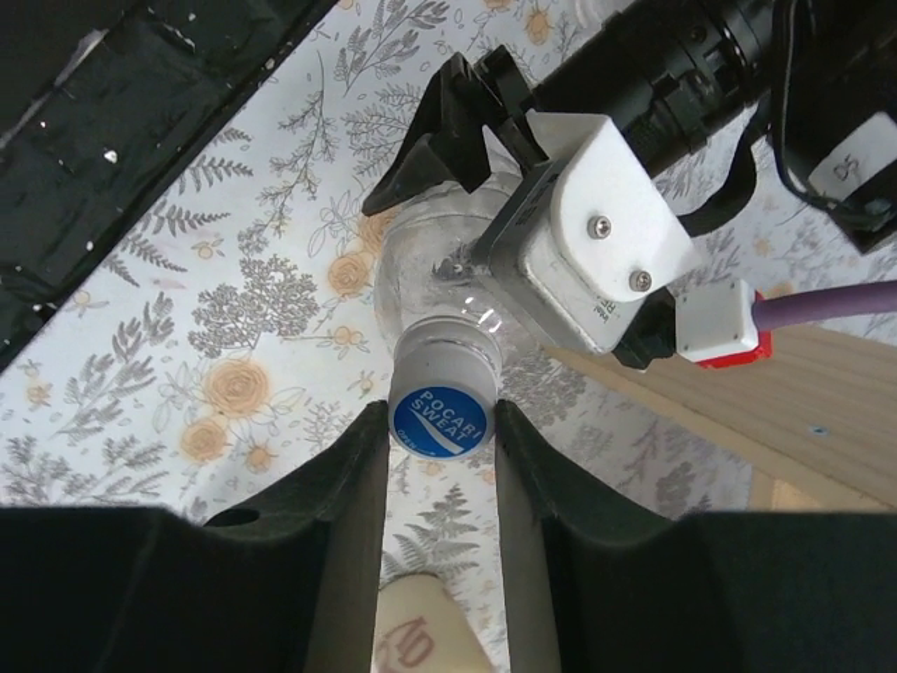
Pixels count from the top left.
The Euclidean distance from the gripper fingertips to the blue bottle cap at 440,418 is 1.2 centimeters.
